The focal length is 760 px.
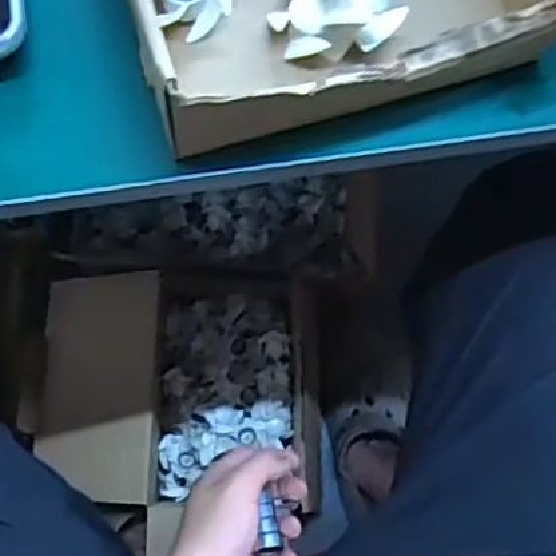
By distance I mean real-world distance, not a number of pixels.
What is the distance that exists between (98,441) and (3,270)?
32.3 cm

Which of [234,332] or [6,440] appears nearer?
[6,440]

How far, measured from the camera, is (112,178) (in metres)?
0.386

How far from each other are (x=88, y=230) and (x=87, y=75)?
1.963ft

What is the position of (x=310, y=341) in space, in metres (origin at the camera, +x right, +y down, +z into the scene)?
(0.043, 0.086, 1.025)

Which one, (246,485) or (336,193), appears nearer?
(246,485)

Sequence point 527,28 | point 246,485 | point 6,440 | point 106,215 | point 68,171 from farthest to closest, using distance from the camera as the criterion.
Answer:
point 106,215
point 6,440
point 246,485
point 68,171
point 527,28

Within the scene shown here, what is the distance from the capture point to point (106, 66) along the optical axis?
1.290 feet

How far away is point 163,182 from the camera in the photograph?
0.391m

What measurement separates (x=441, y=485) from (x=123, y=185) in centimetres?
28.0

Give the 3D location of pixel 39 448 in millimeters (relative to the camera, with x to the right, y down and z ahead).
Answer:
(-281, 201, 872)

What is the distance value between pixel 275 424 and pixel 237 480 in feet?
1.436

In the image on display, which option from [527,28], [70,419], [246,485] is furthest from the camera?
[70,419]

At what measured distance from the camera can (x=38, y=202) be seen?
1.241 feet

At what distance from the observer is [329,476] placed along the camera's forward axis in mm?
1024

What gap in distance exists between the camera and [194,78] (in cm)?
38.7

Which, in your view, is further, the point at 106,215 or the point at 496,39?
the point at 106,215

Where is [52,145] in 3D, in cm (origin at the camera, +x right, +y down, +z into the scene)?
(-11.6, -6.8, 38.4)

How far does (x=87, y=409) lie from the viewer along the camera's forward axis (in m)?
0.872

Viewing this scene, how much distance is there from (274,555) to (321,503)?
0.481 m

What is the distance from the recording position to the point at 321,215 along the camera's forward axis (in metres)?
0.997

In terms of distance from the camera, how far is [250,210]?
3.160 ft

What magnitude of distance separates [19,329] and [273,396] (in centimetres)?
37.9
